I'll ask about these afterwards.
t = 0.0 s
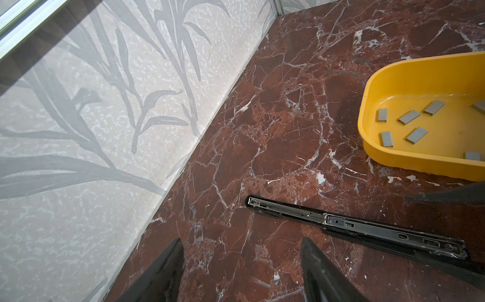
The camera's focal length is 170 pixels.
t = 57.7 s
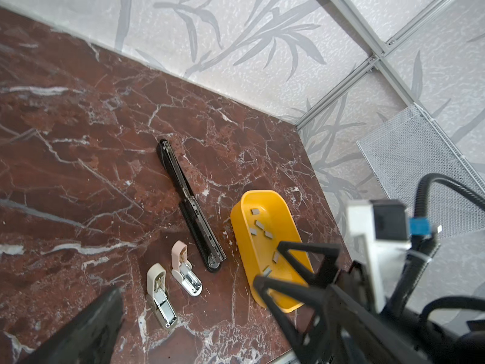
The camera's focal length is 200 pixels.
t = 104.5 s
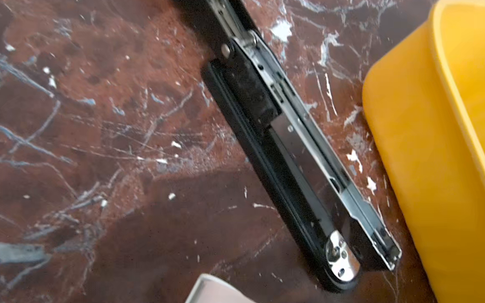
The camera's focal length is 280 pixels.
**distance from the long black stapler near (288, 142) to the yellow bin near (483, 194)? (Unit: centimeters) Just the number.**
11.4

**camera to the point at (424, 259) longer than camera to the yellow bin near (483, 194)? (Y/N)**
Y.

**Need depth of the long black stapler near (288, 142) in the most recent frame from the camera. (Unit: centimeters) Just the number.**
15.3

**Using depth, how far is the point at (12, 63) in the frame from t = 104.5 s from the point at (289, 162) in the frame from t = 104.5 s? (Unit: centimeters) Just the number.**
13.8

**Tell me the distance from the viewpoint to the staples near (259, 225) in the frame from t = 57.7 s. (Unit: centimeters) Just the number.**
54.4

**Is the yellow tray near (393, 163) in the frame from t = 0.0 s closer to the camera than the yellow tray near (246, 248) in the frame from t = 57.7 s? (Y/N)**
Y.

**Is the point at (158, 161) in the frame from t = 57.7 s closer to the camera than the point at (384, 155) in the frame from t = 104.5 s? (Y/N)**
N.

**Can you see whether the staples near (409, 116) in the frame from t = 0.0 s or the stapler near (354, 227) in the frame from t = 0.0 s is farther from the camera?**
staples

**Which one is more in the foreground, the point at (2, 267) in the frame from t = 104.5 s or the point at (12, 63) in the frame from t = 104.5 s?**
point at (2, 267) in the frame from t = 104.5 s

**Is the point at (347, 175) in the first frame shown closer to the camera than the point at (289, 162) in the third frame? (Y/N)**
N.

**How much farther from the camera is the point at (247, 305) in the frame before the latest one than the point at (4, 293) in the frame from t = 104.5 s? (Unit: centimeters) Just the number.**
33.2

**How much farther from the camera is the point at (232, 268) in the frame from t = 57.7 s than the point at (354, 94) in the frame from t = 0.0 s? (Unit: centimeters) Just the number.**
8.2

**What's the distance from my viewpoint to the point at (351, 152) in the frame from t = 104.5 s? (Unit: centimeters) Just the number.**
21.1

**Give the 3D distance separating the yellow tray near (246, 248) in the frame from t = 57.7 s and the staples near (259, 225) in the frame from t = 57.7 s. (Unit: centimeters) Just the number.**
11.6

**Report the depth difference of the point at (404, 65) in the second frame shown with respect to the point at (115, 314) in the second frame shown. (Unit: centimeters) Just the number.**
68.3

